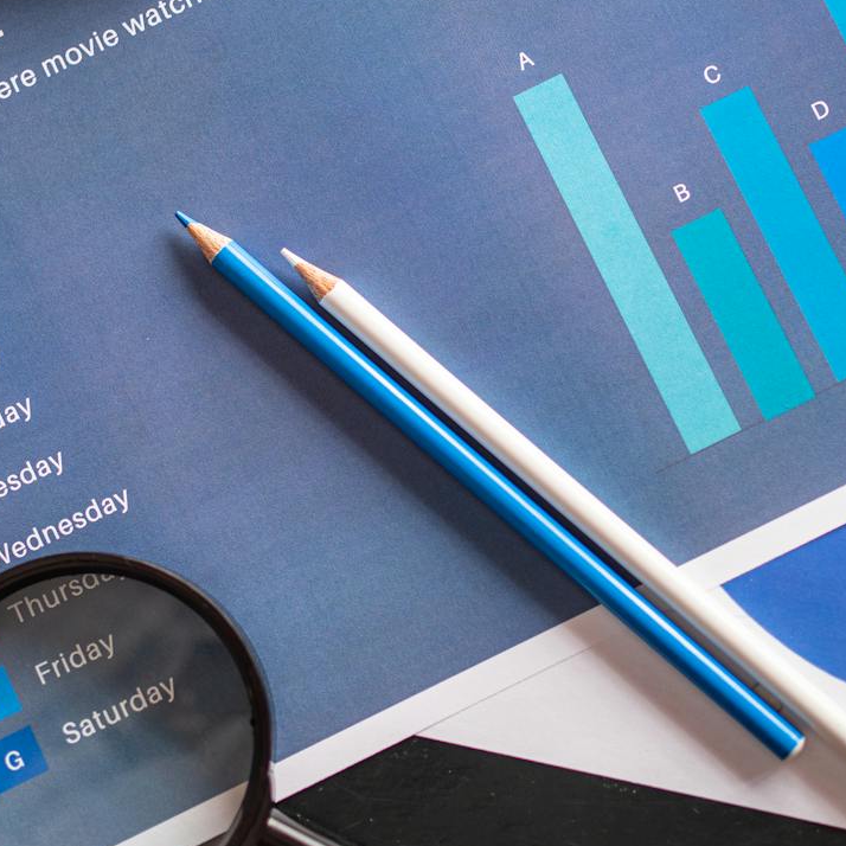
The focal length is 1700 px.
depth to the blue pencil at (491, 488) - 351 mm
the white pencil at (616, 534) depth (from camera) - 350 mm
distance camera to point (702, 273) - 359 mm
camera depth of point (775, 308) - 357 mm
